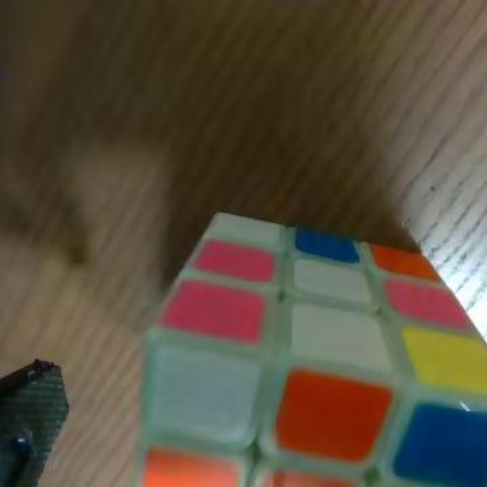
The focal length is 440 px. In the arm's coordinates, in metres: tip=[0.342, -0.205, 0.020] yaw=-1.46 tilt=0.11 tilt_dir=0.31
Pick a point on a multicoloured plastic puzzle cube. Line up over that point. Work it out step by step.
Multicoloured plastic puzzle cube: at (322, 364)
Going straight down, the gripper lands at: (269, 329)
Error right in the image ≈ 0.009 m
Error up in the image ≈ 0.027 m (measured in the arm's xy plane; from this camera angle, the point appears below the landing spot)
Image right, in the arm's axes = (cos(yaw), sin(yaw)) = (cos(-1.46), sin(-1.46)) = (0.111, -0.994)
Image up, in the arm's axes = (-sin(yaw), cos(yaw)) = (0.994, 0.111)
Move = error right · image right + error up · image up = 0.009 · (0.111, -0.994) + 0.027 · (0.994, 0.111) = (0.028, -0.006) m
New position = tip + move = (0.342, -0.205) + (0.028, -0.006) = (0.370, -0.211) m
Distance to move = √(0.028² + (-0.006)²) = 0.029 m
Lined up to begin with (within 0.02 m)? 0.029 ≥ 0.02, so no
